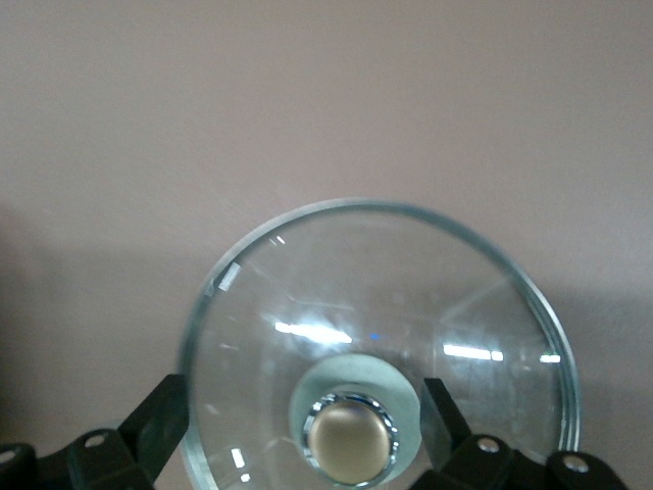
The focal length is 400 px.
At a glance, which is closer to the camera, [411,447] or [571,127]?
[411,447]

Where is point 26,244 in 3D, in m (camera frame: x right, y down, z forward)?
(-0.222, -0.004, 0.286)

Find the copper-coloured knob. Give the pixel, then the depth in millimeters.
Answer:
(351,440), 179 millimeters

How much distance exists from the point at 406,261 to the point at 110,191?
0.688 ft

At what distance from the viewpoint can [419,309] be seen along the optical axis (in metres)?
0.238

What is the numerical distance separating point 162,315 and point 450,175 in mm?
208

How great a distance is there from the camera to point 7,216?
28.9 centimetres

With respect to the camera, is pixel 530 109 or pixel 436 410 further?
pixel 530 109

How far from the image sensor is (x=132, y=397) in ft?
0.876

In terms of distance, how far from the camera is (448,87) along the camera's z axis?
0.242 m

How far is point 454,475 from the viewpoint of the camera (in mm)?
88

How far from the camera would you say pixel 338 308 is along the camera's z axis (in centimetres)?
24.6

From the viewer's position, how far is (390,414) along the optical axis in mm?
185

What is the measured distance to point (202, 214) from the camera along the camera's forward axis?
264 mm

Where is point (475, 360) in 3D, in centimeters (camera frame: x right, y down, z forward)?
(8.6, 6.5, 23.1)

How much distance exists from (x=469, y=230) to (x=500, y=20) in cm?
13.0

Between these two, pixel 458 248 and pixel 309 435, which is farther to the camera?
pixel 458 248

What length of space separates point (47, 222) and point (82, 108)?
0.086m
